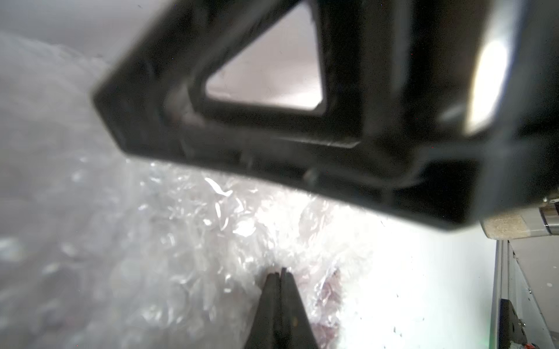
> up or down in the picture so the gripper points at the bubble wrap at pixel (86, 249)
up
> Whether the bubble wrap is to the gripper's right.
no
